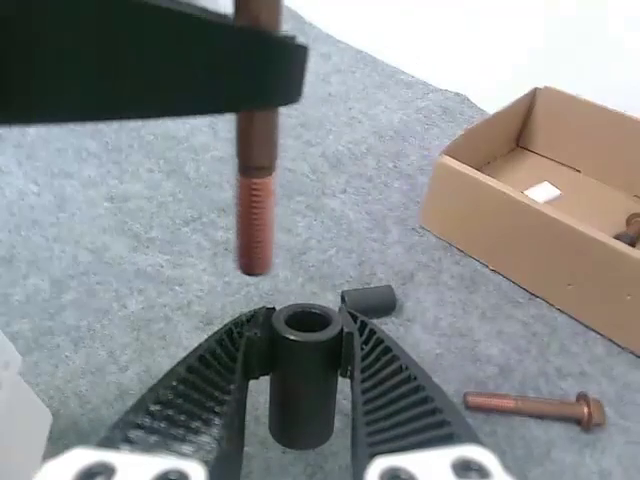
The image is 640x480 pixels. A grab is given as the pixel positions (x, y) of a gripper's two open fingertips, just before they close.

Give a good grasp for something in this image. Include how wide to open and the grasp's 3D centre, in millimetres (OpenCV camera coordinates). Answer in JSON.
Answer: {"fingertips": [[524, 384], [540, 439]], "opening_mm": 32, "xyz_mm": [115, 97, 258]}

